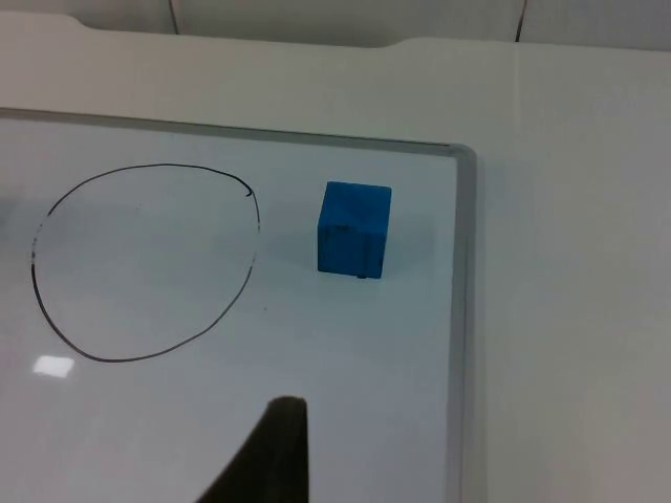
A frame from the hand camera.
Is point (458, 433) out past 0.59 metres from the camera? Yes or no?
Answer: No
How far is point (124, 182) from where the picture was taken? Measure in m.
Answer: Approx. 0.56 metres
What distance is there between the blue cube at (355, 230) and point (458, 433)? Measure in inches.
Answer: Approx. 6 inches
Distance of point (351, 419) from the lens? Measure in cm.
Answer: Approx. 41 centimetres
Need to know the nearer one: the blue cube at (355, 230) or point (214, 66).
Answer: The blue cube at (355, 230)
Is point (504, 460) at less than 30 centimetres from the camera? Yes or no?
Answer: No
